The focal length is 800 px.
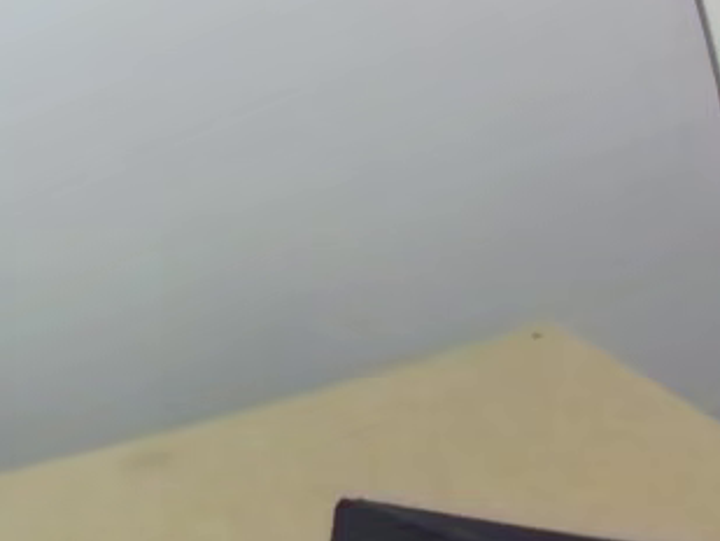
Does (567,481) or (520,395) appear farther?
(520,395)

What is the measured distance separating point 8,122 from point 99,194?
0.313 feet

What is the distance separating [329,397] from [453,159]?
0.246m

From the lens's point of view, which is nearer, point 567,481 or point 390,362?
point 567,481

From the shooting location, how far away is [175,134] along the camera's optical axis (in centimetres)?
62.5

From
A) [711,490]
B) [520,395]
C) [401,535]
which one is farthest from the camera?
[520,395]

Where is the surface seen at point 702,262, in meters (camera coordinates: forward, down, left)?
(0.767, -0.012, -0.356)

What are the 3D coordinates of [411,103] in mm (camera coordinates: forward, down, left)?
(667, -138, -48)

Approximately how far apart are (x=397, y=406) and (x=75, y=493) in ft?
0.703

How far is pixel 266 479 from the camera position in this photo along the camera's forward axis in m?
0.449

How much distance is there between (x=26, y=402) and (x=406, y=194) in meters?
0.370

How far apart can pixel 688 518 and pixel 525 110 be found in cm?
44.1

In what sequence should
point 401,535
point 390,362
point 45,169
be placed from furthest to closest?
point 390,362
point 45,169
point 401,535

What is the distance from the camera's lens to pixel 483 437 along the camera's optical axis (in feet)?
1.461

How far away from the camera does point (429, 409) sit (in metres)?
0.497

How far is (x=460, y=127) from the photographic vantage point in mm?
681

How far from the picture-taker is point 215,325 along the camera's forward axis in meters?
0.659

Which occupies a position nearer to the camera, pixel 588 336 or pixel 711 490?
pixel 711 490

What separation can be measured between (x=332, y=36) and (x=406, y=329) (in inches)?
10.01

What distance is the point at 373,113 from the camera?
0.661 meters

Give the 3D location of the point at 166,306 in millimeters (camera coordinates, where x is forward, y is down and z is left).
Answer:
(647, 30, 159)

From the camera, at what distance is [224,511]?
1.377 ft

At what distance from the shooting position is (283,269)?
0.665 m
